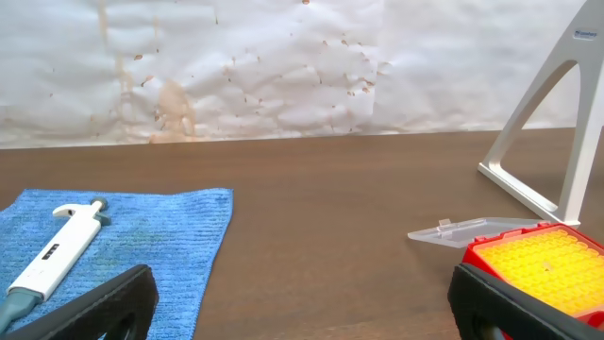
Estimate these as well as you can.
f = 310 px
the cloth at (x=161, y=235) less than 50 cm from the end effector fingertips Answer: yes
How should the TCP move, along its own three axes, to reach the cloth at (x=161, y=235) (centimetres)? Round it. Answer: Using the gripper's own axes, the move from the fingertips to the cloth at (x=161, y=235) is 17 cm to the left, 15 cm down and 20 cm forward.
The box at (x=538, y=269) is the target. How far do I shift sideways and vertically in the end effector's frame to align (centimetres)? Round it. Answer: In the gripper frame, pointing the fingers straight at the box at (x=538, y=269) calls for a shift of 19 cm to the right and 11 cm down.
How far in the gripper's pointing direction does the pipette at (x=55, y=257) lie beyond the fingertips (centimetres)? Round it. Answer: Around 14 cm to go.
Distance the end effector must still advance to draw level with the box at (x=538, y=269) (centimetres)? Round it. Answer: Roughly 13 cm.
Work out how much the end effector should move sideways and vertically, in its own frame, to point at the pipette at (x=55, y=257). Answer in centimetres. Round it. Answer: Move 24 cm to the left and 13 cm down.
